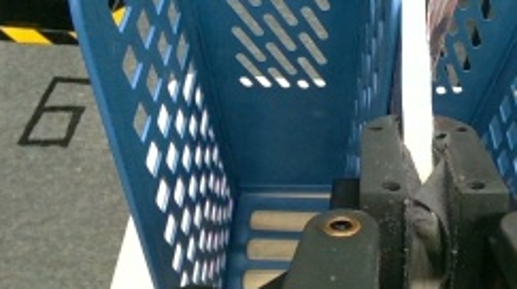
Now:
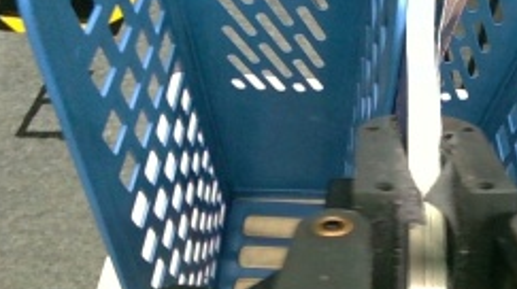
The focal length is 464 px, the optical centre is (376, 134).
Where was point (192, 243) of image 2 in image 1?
[205, 232]
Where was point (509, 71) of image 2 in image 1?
[500, 63]
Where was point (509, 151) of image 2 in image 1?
[501, 140]
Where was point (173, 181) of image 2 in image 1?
[189, 172]
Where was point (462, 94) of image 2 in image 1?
[457, 88]
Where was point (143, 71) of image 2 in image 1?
[164, 67]
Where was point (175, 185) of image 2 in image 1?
[191, 176]
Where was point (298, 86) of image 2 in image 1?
[302, 82]
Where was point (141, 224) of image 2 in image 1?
[163, 208]
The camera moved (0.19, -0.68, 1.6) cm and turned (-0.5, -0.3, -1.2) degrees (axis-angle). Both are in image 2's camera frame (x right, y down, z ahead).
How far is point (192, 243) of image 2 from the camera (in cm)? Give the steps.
In image 1: (205, 232)
Lens distortion: small
Without the rotation = (205, 232) rotated by (0.5, 0.3, 1.2) degrees = (206, 224)
Parallax in y = 224 − 243 = -19 px
Pixels from centre = 224 − 134 = 90 px
Depth = (focal length × move down − pixels from centre × move ahead) / parallax = (464 × (-0.68) − 90 × 1.6) / (-19) = (-315.52 − 144) / (-19) = -459.52 / (-19) = 24.2 cm
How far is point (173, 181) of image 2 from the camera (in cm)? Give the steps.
In image 1: (189, 172)
Lens distortion: small
Without the rotation = (189, 172) rotated by (0.5, 0.3, 1.2) degrees = (191, 164)
Parallax in x = 191 − 173 = 18 px
Pixels from centre = 191 − 376 = -185 px
Depth = (focal length × move right − pixels from centre × move ahead) / parallax = (464 × 0.19 − (-185) × 1.6) / 18 = (88.16 − (-296)) / 18 = 384.16 / 18 = 21.3 cm
